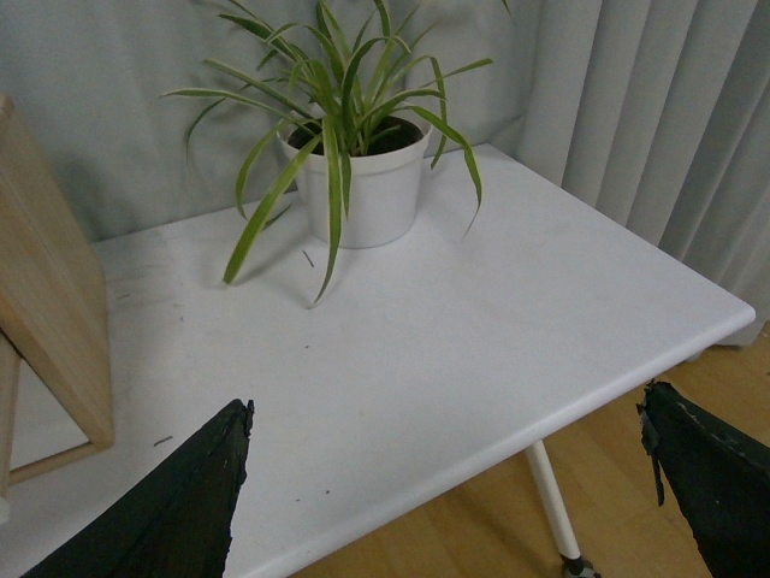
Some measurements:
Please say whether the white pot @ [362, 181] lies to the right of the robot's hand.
No

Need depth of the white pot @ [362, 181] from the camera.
517 mm

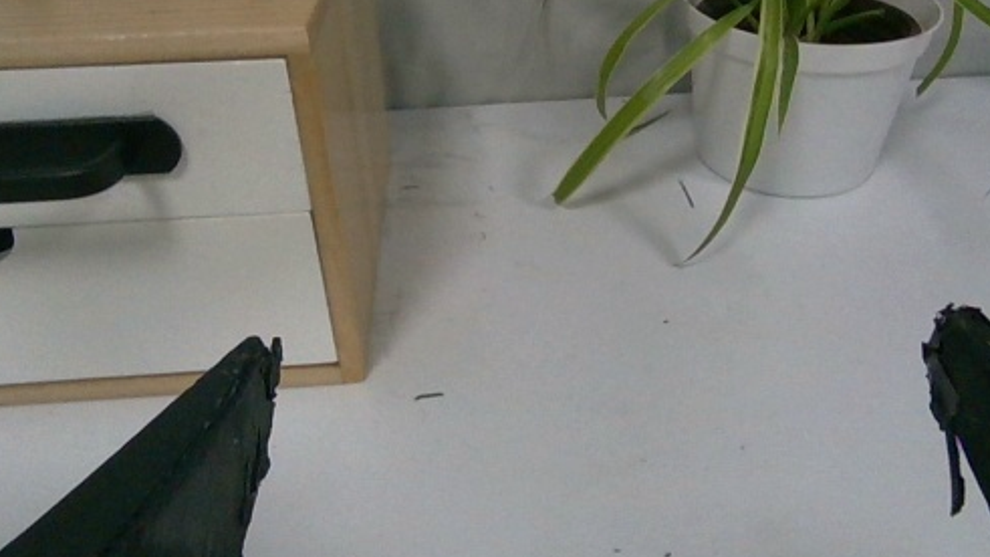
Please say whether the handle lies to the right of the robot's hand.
No

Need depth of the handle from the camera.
345 mm

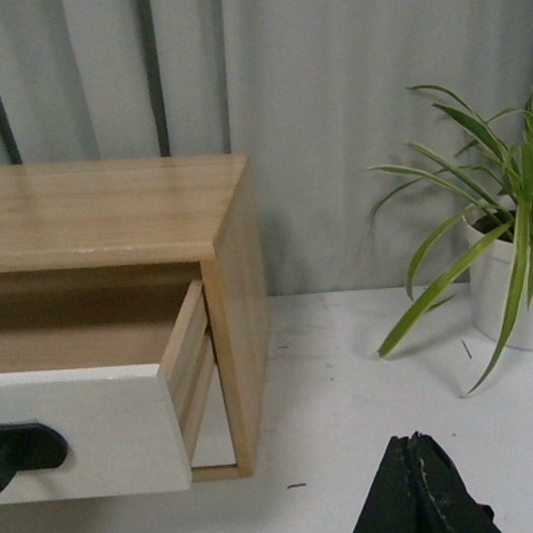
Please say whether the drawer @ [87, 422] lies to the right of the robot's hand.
No

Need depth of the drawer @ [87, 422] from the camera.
247 mm

